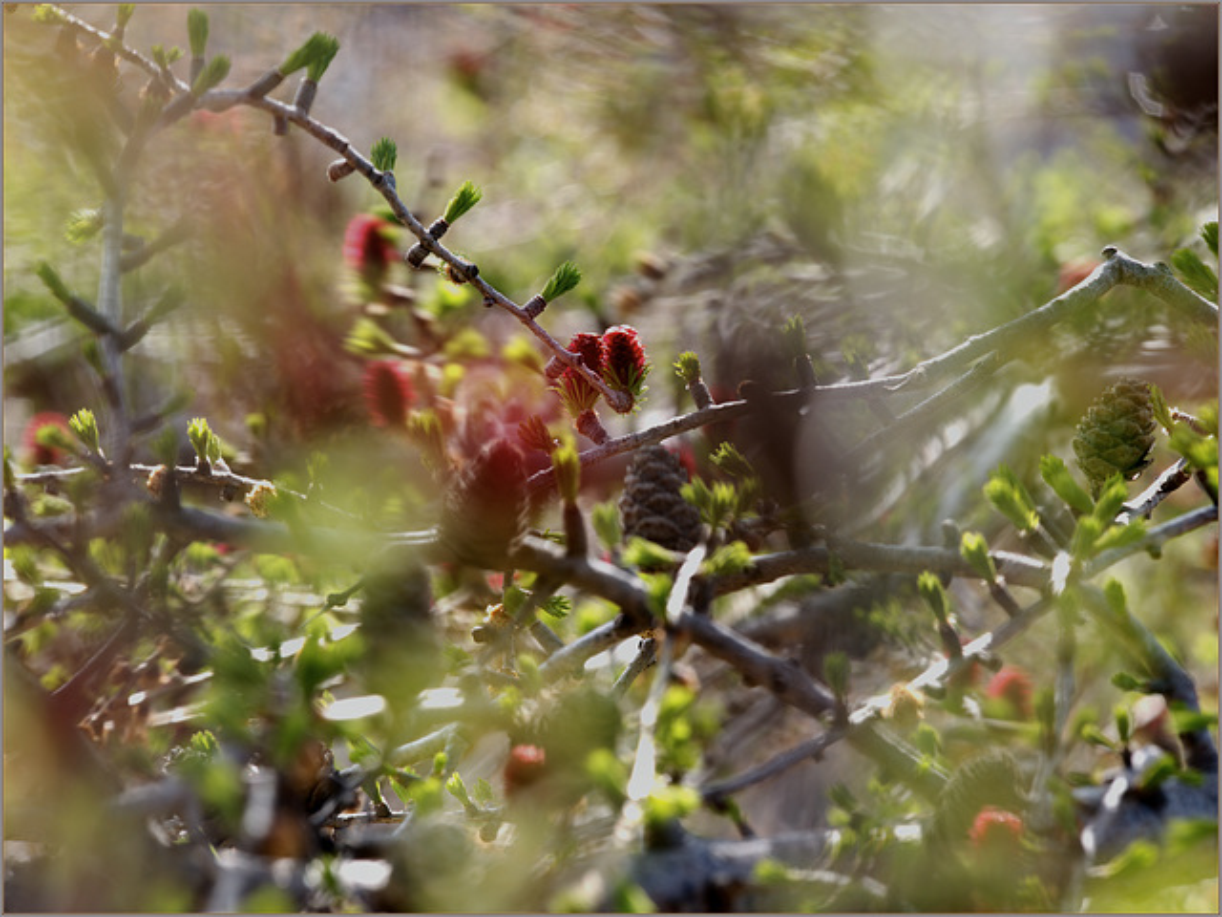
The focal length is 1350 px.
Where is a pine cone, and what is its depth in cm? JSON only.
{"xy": [485, 507], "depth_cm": 18.5}
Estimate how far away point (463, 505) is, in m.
0.187
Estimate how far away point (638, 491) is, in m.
0.245
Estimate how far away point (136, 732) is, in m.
0.248
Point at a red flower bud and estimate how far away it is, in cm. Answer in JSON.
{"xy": [625, 362], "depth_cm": 22.0}
